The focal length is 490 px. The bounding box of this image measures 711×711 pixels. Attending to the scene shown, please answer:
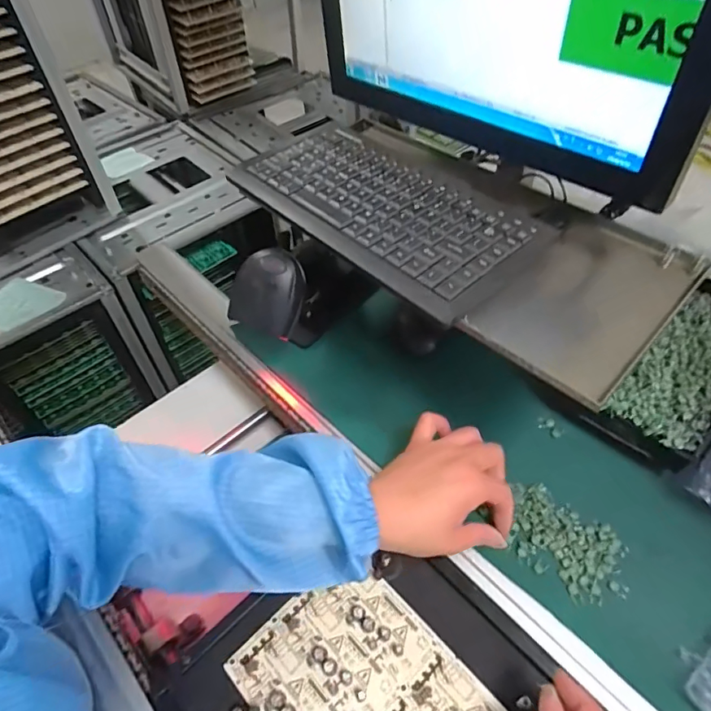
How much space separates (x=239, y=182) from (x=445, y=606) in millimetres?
440

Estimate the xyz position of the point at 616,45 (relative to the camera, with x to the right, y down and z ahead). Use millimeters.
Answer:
(169, -201, 317)

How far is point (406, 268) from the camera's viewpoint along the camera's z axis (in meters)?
0.40

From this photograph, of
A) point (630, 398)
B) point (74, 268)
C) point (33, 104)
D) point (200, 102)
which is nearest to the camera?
point (630, 398)

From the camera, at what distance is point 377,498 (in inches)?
14.85

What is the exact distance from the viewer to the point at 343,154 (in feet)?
1.70

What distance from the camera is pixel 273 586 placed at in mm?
381

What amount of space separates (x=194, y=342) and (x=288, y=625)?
61.4 centimetres

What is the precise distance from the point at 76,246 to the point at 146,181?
203mm

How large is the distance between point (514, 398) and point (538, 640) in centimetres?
23.2

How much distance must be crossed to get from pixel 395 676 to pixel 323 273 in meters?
0.42

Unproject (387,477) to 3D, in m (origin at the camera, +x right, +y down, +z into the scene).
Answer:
(0.026, 0.098, 0.393)

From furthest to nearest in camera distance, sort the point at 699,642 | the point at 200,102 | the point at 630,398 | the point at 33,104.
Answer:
the point at 200,102
the point at 33,104
the point at 630,398
the point at 699,642

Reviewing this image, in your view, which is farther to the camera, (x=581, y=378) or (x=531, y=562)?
(x=531, y=562)

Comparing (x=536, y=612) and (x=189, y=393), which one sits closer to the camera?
(x=536, y=612)

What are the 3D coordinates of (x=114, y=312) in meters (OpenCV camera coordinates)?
(-0.362, -0.064, 0.734)

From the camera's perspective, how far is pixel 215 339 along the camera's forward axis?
60.6 centimetres

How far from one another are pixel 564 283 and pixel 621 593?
26.7cm

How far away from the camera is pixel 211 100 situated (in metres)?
1.03

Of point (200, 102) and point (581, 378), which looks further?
point (200, 102)

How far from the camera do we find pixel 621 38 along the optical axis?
0.31 meters

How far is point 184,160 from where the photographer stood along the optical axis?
93.4 cm

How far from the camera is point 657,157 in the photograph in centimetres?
34.0
